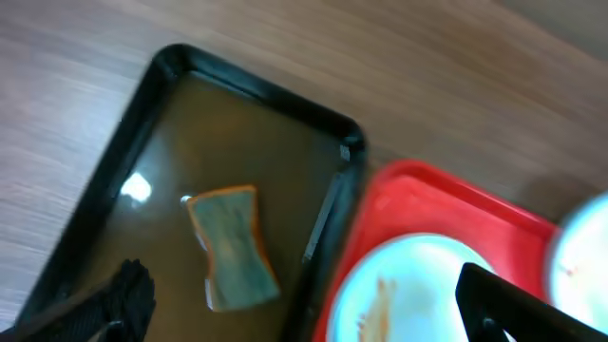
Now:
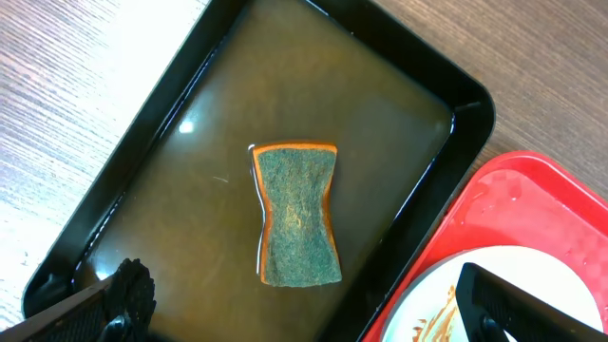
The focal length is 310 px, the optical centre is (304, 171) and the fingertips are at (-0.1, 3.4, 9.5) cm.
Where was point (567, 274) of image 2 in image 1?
[464, 249]
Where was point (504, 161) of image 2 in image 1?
[393, 170]
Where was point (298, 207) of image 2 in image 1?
[230, 240]
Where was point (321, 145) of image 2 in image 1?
[241, 187]
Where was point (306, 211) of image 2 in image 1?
[238, 242]
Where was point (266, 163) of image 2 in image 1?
[198, 210]
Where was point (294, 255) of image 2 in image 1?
[234, 280]
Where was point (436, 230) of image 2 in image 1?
[350, 236]
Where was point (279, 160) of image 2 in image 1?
[208, 205]
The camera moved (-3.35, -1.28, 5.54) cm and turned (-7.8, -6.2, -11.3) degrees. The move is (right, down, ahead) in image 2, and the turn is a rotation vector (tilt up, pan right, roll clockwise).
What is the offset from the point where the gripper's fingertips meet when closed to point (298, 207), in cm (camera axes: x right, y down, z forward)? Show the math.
In image 1: (230, 240)
Lens distortion: small
Corrected for the turn = (230, 240) rotated by (7.8, 6.2, 11.3) degrees = (258, 184)
Disparity in x = 258 - 298 = -40 px
Pixels from centre = 258 - 304 = -46 px
Depth = (focal length × move right - pixels from centre × move ahead) / disparity = (310 × (-3.35) - (-46) × 5.54) / (-40) = (-1038.5 - (-254.84)) / (-40) = -783.66 / (-40) = 19.6 cm
Right of the camera = (x - centre x) × depth / focal length = (298 - 304) × 19.6 / 310 = -0.4 cm
Down from the camera = (y - centre y) × depth / focal length = (207 - 171) × 19.6 / 310 = 2.3 cm
Offset = (right, down, depth) - fingertips = (-0.4, 2.3, 19.6) - (-0.1, 3.4, 9.5) = (-0.3, -1.1, 10.1) cm
Would the fingertips close on that exact spot? no
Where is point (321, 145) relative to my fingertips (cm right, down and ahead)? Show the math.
In image 1: (241, 187)
Lens distortion: small
Corrected for the turn = (241, 187) rotated by (7.8, 6.2, 11.3) degrees = (277, 136)
Disparity in x = 277 - 321 = -44 px
Pixels from centre = 277 - 304 = -27 px
Depth = (focal length × move right - pixels from centre × move ahead) / disparity = (310 × (-3.35) - (-27) × 5.54) / (-44) = (-1038.5 - (-149.58)) / (-44) = -888.92 / (-44) = 20.2 cm
Right of the camera = (x - centre x) × depth / focal length = (321 - 304) × 20.2 / 310 = 1.1 cm
Down from the camera = (y - centre y) × depth / focal length = (145 - 171) × 20.2 / 310 = -1.7 cm
Offset = (right, down, depth) - fingertips = (1.1, -1.7, 20.2) - (-0.1, 3.4, 9.5) = (1.2, -5.1, 10.7) cm
Would the fingertips close on that exact spot? no
